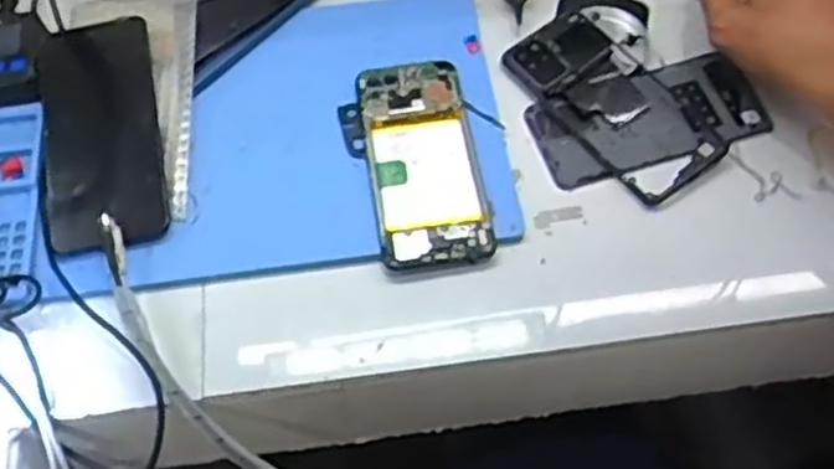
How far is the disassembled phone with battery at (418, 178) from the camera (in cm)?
56.2
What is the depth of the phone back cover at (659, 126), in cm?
58.5
